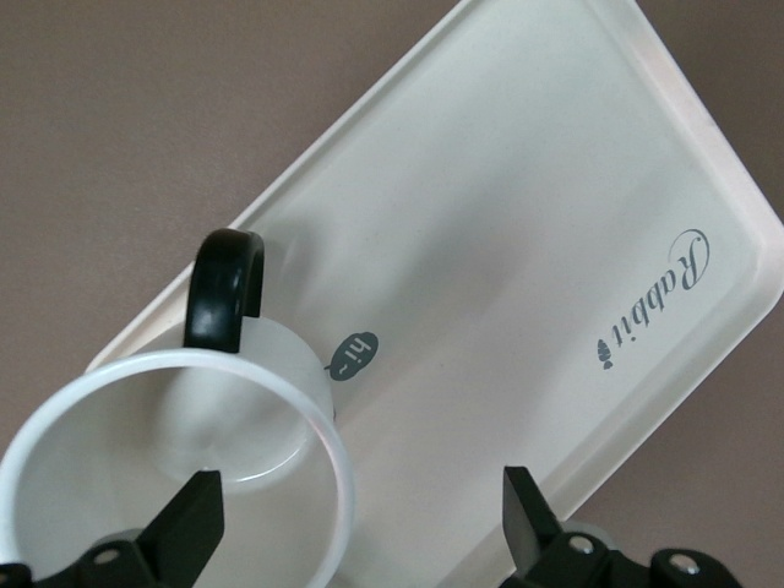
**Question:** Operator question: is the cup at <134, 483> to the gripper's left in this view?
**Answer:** Yes.

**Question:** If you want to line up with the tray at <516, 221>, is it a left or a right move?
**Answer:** right

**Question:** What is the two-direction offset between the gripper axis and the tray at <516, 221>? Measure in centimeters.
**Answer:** right: 6.9, then up: 9.4

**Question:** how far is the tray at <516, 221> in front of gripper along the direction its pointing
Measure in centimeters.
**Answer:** 7.7

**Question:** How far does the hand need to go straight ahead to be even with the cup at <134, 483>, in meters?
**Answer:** 0.021

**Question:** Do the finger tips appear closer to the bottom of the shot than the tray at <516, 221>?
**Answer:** Yes.

